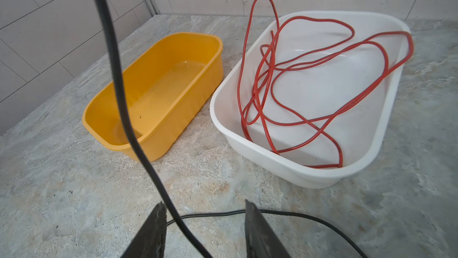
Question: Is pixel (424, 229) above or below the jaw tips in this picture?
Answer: below

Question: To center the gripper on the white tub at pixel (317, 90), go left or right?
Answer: right

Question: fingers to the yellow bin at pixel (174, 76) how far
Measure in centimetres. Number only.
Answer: 32.1

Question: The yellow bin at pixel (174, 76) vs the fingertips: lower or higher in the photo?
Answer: higher

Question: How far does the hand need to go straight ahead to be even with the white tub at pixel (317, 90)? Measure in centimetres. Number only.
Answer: 18.5

